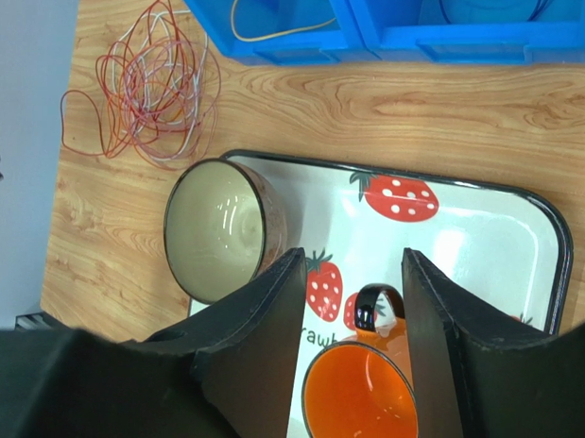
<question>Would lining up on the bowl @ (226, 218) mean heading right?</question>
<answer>no</answer>
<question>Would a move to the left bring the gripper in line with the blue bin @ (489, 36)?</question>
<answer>no</answer>
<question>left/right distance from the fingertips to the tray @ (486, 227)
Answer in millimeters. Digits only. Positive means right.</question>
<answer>97</answer>
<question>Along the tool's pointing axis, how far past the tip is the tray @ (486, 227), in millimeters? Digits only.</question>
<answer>98</answer>
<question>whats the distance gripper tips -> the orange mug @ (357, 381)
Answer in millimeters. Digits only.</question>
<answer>208</answer>
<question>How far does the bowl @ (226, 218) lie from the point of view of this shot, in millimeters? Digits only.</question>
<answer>410</answer>
